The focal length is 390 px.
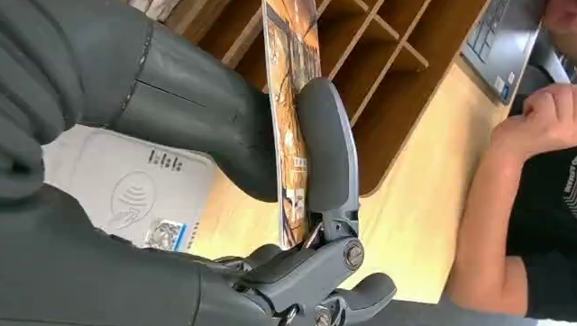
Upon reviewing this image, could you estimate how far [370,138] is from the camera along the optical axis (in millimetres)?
271

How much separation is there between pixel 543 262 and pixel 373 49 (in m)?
0.530

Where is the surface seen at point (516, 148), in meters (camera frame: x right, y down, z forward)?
(0.314, -0.021, 0.516)

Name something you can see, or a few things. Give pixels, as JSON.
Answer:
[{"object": "card", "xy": [284, 63]}]

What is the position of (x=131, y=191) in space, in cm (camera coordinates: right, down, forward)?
(-10.0, 1.8, 25.7)

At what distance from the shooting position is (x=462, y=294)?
58.4cm

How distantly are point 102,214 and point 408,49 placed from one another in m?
0.224

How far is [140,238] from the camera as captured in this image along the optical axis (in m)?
0.263

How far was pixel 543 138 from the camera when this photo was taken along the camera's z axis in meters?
0.499

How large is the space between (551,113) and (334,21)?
1.288ft

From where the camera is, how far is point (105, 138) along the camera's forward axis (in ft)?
0.804

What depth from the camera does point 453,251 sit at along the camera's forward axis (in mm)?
593

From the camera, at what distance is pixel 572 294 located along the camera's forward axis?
563mm

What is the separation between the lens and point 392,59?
25.3cm

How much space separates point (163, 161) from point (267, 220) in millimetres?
125

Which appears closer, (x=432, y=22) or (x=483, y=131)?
(x=432, y=22)

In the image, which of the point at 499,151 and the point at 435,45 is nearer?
the point at 435,45
